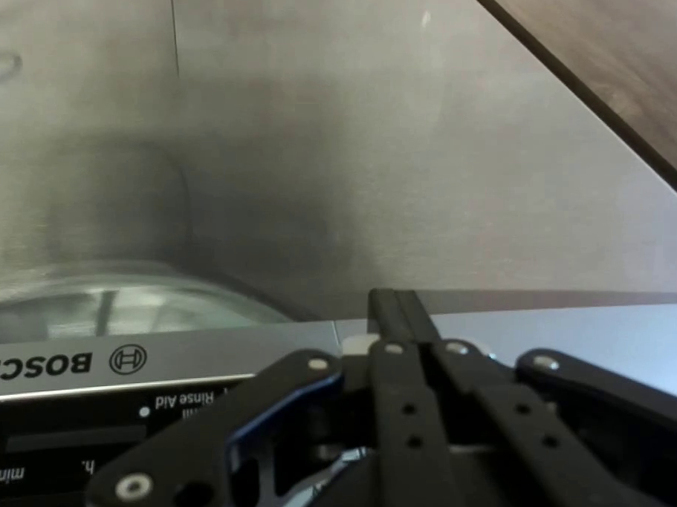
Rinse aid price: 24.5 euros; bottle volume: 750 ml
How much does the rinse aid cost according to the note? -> The rinse aid costs 24.5 euros.
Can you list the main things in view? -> Metal surface, Bosch appliance panel, gripper, brown wood-look surface
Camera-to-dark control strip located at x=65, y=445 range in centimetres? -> about 15.3 cm
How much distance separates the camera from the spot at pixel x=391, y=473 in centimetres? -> about 8.0 cm
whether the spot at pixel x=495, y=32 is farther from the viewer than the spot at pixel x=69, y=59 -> yes
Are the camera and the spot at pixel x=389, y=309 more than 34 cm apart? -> no
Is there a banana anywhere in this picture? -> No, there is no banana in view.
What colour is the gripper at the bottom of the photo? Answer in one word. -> Black
